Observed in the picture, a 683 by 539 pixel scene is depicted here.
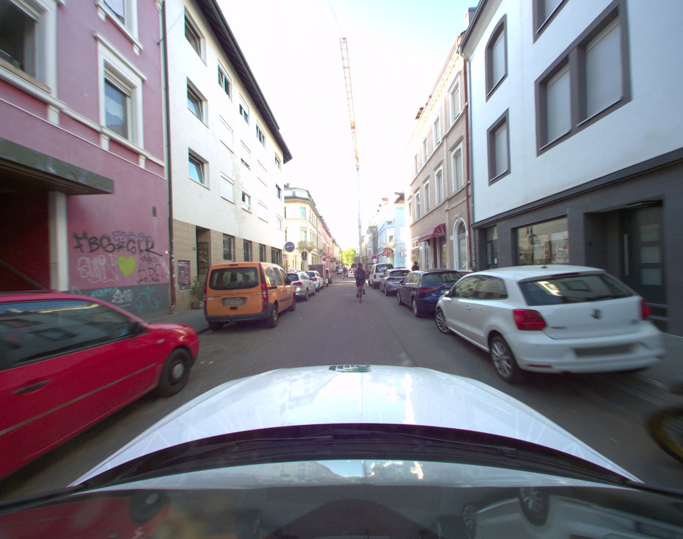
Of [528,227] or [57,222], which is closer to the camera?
[57,222]

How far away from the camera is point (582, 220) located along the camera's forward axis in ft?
20.3

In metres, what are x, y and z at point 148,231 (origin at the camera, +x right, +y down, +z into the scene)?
(-6.07, -1.11, 7.84)

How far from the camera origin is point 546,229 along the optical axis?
7701 mm

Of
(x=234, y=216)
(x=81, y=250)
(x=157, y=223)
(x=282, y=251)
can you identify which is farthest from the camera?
(x=282, y=251)

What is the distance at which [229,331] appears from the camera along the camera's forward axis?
6.69 meters

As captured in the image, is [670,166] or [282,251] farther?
[282,251]

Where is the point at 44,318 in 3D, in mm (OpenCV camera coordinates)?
(-2500, 409, 2118)

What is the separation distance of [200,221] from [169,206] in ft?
6.41

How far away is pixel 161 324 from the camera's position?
10.7 ft

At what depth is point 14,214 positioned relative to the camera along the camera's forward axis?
17.9 ft

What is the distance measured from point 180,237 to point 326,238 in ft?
192

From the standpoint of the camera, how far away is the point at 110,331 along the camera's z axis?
2.72m

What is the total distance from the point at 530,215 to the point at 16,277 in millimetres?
13105

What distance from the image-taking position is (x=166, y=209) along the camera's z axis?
8.66 m

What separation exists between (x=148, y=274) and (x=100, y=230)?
181cm

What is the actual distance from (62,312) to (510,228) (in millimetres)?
10725

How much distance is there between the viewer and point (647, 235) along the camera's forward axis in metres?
5.36

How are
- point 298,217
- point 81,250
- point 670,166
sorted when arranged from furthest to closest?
1. point 298,217
2. point 81,250
3. point 670,166

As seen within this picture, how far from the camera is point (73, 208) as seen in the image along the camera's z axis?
18.8ft

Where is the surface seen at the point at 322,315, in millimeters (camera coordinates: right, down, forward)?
(-787, 1557, 8530)

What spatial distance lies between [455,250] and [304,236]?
3433 centimetres

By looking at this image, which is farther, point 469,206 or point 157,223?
point 469,206
